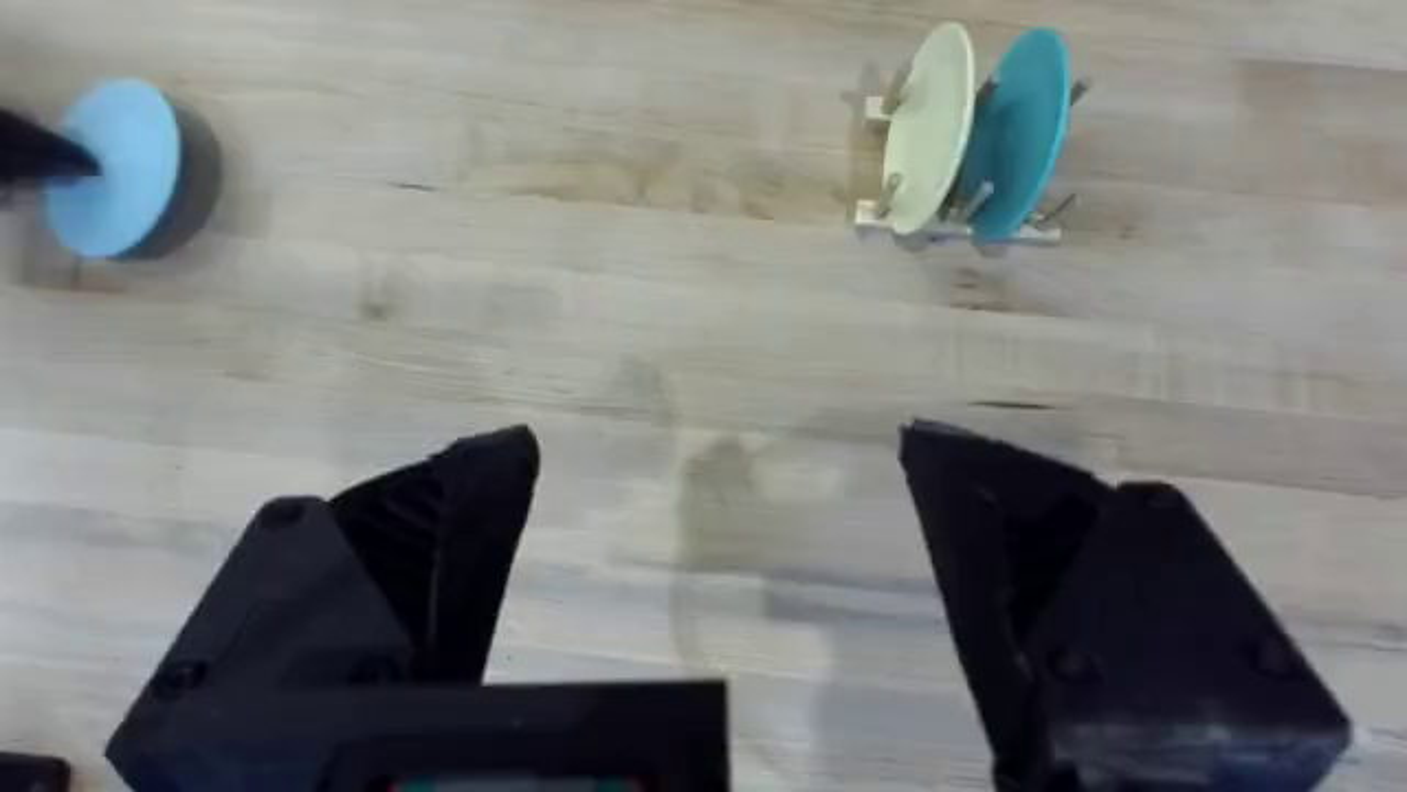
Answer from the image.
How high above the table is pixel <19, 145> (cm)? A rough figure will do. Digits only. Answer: 6
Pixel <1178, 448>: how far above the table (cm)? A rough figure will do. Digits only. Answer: 0
